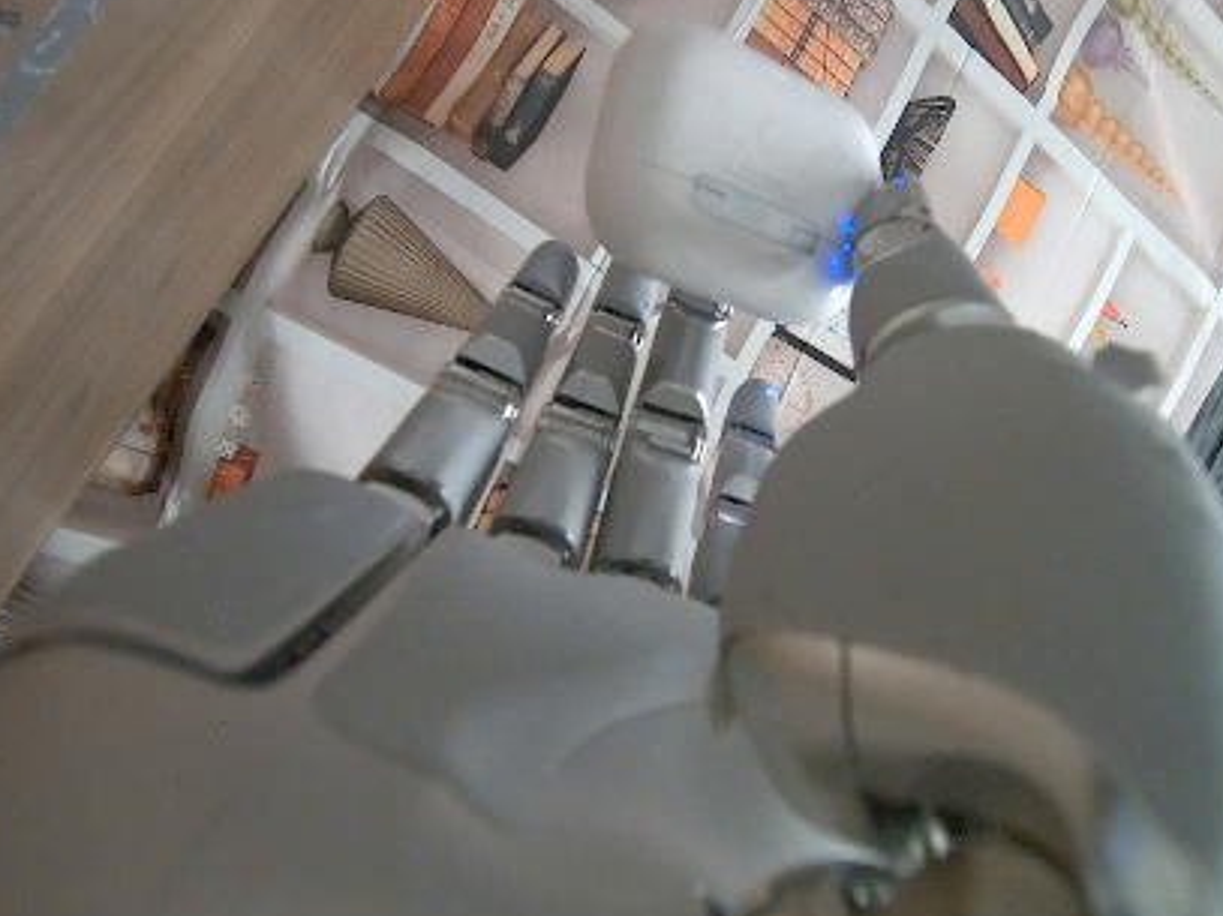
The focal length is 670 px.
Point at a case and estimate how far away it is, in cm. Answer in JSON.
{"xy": [731, 139], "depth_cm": 12.1}
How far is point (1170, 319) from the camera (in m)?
0.73
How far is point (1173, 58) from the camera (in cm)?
69.4
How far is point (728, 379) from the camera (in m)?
0.60
